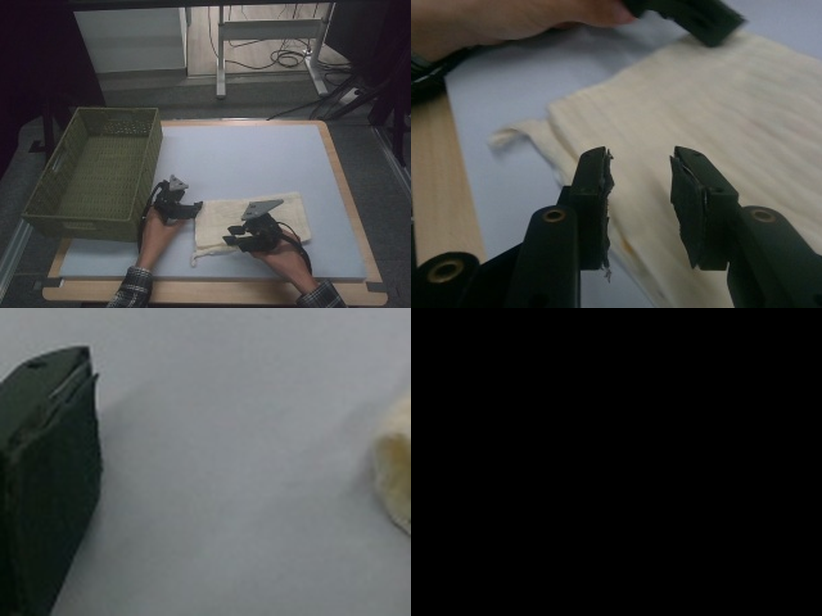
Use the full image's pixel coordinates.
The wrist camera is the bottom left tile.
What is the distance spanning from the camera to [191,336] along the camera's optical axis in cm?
11.7

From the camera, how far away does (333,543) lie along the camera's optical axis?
10.1 centimetres

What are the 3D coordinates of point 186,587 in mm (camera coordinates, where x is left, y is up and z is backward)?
(3, -20, -99)

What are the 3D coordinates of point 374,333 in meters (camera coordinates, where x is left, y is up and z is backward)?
(-0.034, 0.026, -0.116)

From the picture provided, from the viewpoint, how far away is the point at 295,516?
0.338ft

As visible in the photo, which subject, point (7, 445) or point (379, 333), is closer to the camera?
point (7, 445)

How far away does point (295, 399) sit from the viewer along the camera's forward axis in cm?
11.1

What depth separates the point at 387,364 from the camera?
0.371ft

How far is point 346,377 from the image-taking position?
0.112 meters

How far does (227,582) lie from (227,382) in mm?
37

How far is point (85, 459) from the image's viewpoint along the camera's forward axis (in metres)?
0.089

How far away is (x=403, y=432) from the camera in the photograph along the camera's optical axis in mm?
94

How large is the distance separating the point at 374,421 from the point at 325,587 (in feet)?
0.106

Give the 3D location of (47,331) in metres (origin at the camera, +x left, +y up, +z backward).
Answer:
(0.031, 0.026, -0.118)

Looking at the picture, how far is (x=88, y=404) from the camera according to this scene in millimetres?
90

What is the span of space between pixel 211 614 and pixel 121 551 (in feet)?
0.059

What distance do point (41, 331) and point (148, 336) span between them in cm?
2.1

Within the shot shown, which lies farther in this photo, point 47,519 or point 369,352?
point 369,352

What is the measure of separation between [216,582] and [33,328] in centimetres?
6.1

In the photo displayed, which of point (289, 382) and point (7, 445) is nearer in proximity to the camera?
point (7, 445)
